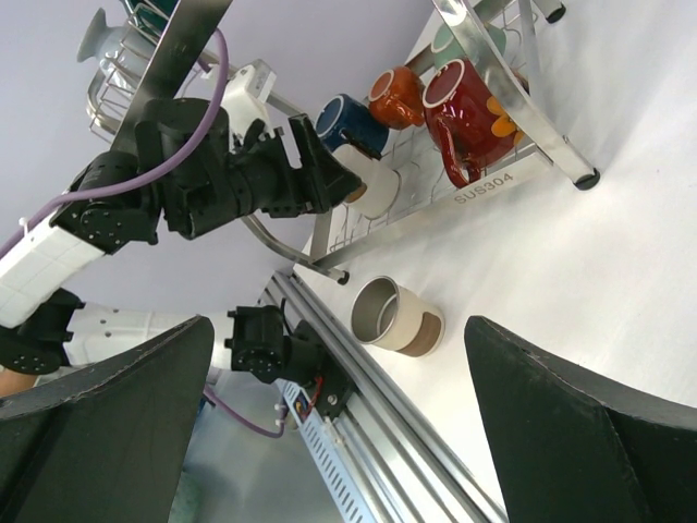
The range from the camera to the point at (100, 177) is 13.5 inches.
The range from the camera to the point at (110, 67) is 17.8 inches.
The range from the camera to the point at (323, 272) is 26.3 inches.
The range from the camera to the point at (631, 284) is 13.6 inches.
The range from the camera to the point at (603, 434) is 2.8 inches.
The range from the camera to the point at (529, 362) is 3.9 inches.
